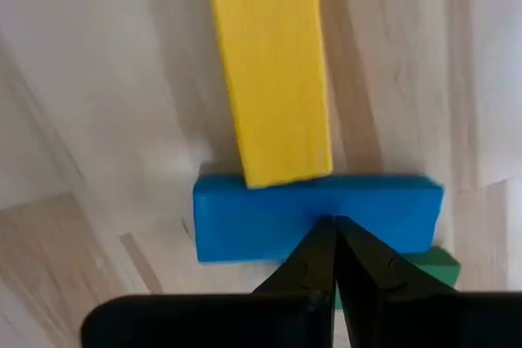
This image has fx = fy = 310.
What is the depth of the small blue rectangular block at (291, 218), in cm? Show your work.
Real size ≈ 9.4 cm
Endpoints: (193, 218), (437, 218)
Size in the image = 437 - 193 = 244 px
Distance = focal length · real size / size in the image = 310 · 9.4 / 244 = 11.9 cm
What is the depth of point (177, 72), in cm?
10.1
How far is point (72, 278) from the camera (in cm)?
12.1
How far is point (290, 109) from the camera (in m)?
0.100
